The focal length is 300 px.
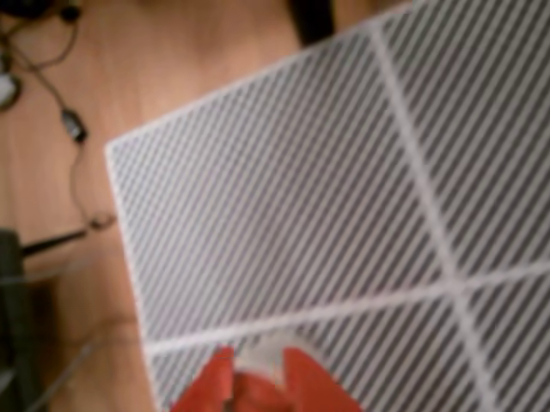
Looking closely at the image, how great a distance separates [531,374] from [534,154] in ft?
0.53

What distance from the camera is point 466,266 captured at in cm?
23.1

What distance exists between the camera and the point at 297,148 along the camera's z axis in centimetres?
26.9

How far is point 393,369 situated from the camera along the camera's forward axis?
0.795 ft

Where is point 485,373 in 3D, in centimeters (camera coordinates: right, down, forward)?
(16.0, 12.3, 22.2)

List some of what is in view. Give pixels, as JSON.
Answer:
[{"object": "wooden desk", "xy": [173, 60]}]

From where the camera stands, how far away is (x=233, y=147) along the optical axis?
28.7 cm

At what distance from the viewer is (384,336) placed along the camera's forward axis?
246mm

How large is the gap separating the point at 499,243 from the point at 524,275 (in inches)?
1.11

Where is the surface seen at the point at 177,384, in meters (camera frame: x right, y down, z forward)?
(-0.094, 0.172, 0.293)

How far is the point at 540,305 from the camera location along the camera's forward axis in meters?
0.21

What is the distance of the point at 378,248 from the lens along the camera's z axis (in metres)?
0.25

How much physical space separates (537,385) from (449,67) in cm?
24.7

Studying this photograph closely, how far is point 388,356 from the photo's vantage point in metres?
0.24
